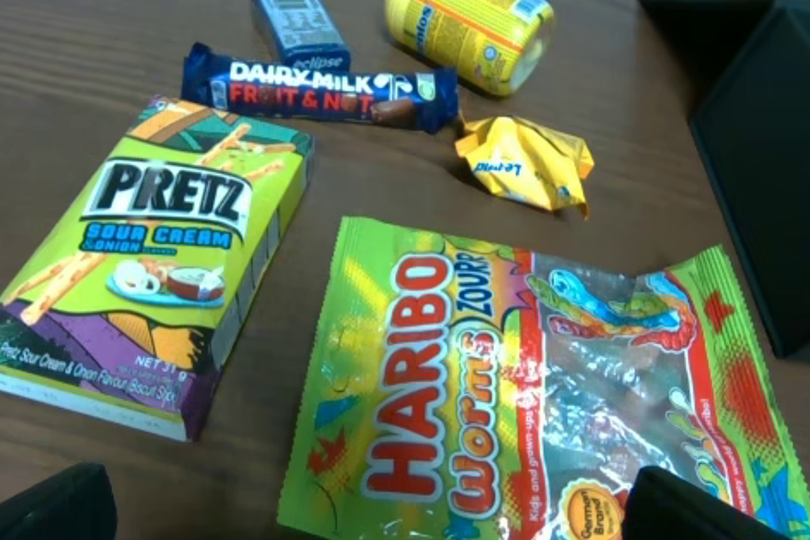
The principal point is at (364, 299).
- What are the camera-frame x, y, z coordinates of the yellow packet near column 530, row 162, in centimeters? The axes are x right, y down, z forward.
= [8.2, -6.8, 27.7]
